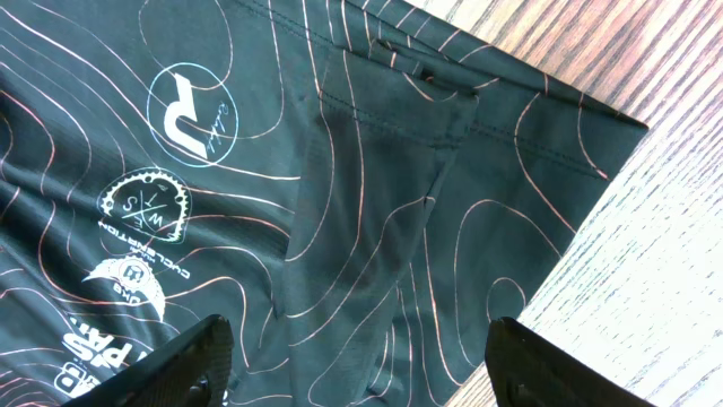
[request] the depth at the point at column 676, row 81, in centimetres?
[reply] 12.1 centimetres.
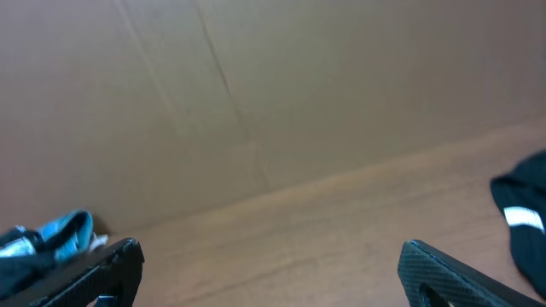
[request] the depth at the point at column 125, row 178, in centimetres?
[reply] 68.0 centimetres.
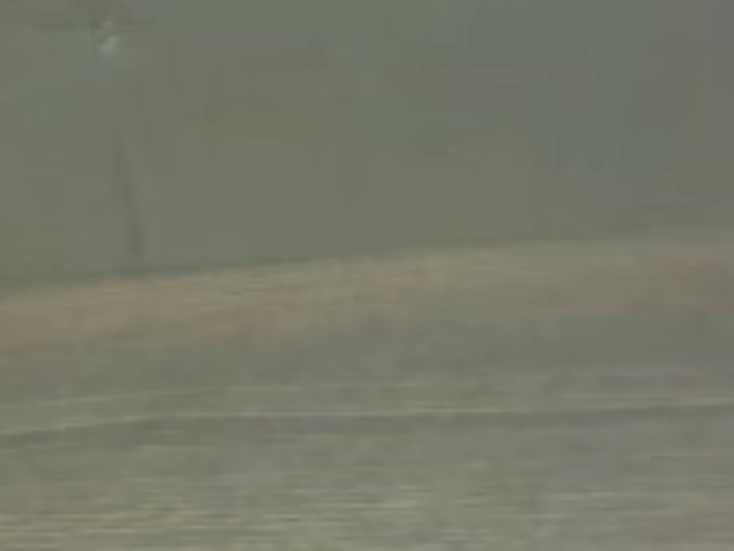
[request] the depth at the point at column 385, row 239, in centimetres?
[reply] 63.0 centimetres.
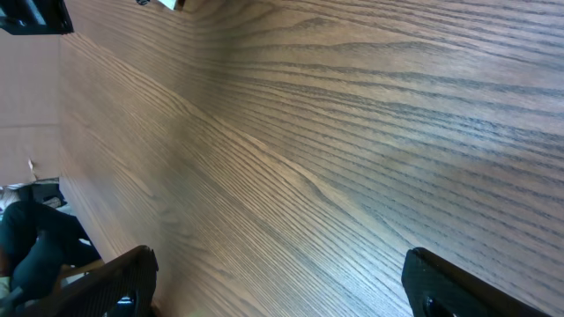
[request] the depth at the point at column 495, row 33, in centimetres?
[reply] 15.8 centimetres.
